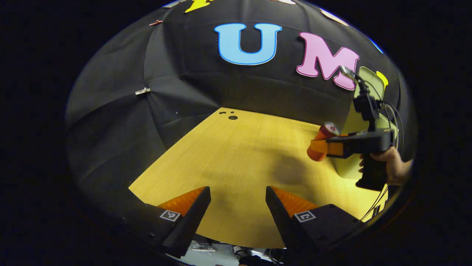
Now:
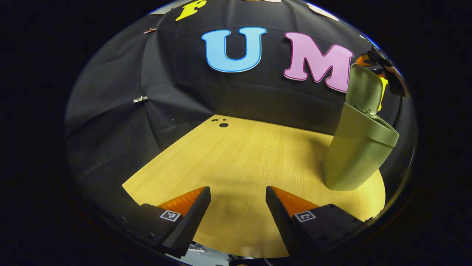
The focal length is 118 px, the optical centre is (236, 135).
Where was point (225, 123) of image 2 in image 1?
[234, 116]
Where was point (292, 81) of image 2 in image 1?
[304, 77]
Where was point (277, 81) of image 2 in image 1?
[290, 76]
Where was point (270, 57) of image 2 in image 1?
[284, 53]
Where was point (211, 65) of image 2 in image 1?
[224, 57]
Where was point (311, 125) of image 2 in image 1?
[317, 119]
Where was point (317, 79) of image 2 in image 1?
[326, 77]
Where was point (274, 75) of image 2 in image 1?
[286, 70]
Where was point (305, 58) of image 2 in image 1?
[317, 57]
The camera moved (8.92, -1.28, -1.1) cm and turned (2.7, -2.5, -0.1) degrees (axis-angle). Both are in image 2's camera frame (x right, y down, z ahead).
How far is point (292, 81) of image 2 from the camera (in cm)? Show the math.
Match in image 1: (304, 77)
Lens distortion: too large to triangulate
Depth: about 46.1 cm
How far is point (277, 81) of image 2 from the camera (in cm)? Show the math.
Match in image 1: (290, 76)
Lens distortion: too large to triangulate
Depth: about 49.2 cm
